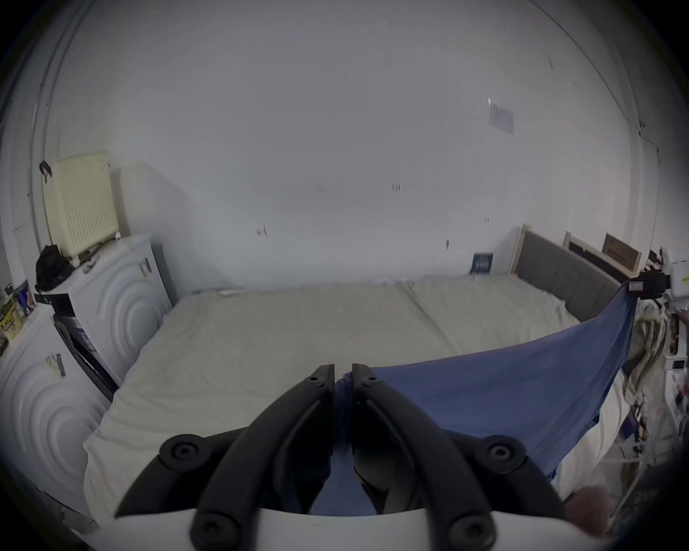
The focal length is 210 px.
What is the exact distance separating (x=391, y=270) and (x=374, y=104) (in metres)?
0.829

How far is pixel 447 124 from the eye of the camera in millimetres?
796

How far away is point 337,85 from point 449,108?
55.1 centimetres

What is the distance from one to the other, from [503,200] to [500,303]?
0.638 meters

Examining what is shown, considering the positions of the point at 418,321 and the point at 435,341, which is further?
the point at 418,321

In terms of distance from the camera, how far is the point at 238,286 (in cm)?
106.6

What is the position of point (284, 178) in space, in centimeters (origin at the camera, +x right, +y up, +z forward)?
(-26.3, 42.9, 85.5)

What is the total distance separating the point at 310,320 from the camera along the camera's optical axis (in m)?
0.775

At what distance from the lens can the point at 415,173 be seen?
90.7cm

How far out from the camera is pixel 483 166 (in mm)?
906

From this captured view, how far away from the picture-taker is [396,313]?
0.817 metres

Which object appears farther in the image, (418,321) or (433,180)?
(433,180)

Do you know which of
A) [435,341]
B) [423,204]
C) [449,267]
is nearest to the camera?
[435,341]

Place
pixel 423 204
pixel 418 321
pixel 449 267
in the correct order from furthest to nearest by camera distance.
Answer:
pixel 449 267 → pixel 423 204 → pixel 418 321

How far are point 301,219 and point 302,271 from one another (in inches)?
10.35

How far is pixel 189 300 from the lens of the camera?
836 mm

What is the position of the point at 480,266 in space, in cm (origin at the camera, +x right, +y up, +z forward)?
(87.5, 5.7, 119.5)

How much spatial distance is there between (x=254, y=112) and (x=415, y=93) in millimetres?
734

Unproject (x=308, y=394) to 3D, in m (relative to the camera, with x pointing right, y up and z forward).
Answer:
(-0.015, -0.050, 0.079)

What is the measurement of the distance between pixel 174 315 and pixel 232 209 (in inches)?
21.87

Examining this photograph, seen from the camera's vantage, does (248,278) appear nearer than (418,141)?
No

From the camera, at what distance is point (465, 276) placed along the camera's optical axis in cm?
111.0

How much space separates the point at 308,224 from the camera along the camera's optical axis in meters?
0.966
